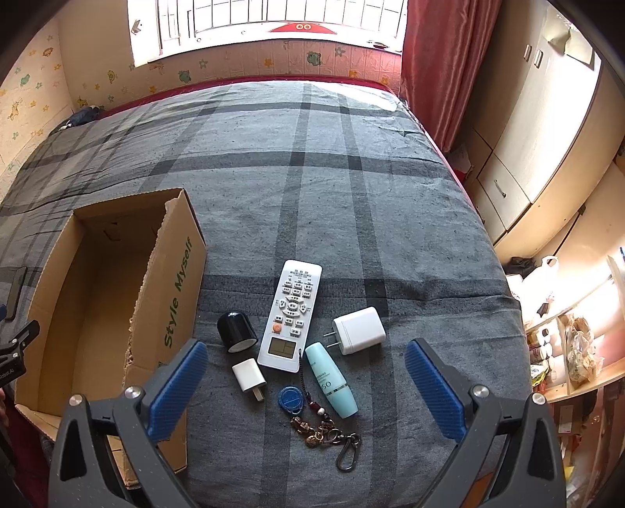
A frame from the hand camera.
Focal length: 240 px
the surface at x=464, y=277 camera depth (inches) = 12.0
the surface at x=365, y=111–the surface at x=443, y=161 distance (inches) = 11.6
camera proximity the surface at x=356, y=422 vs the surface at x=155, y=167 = surface at x=356, y=422
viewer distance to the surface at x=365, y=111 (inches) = 23.6
